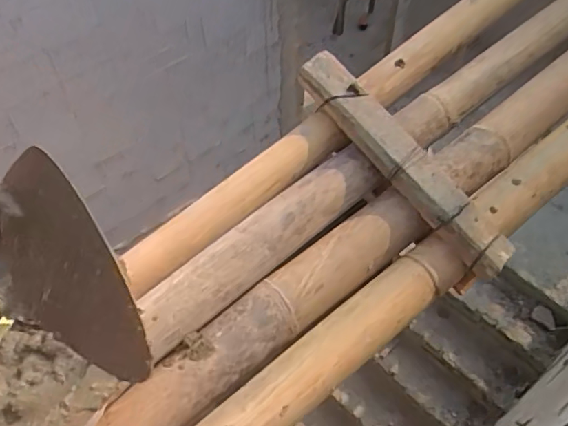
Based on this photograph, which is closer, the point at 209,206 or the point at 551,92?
the point at 209,206

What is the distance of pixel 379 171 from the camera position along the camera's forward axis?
2.541ft

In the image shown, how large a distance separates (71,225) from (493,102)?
0.812 metres

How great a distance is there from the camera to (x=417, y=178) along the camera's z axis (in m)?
0.743

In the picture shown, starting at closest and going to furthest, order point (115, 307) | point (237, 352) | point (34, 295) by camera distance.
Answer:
1. point (115, 307)
2. point (34, 295)
3. point (237, 352)

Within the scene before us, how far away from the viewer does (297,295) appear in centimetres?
69.5

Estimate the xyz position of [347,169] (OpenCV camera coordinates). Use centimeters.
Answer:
(9.2, -6.3, 77.4)

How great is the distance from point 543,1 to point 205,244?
774mm

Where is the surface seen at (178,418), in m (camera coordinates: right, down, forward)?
(-0.127, 0.247, 0.642)

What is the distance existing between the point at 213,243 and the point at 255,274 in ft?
0.230

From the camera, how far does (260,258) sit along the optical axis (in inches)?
28.08

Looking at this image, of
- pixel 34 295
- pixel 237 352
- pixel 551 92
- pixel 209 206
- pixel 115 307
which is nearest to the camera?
pixel 115 307

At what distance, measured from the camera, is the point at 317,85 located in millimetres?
794

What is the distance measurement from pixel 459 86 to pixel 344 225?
329mm

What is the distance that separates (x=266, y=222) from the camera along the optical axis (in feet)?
2.402

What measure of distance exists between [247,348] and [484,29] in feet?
2.228

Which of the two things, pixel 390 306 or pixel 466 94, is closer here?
pixel 390 306

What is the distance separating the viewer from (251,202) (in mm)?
755

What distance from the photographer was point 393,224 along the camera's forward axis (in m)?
0.755

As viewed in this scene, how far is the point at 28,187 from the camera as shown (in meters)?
0.269

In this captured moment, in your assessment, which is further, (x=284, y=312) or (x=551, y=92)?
(x=551, y=92)

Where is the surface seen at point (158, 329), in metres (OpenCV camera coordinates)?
(-0.153, 0.143, 0.653)

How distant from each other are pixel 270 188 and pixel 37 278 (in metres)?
0.514
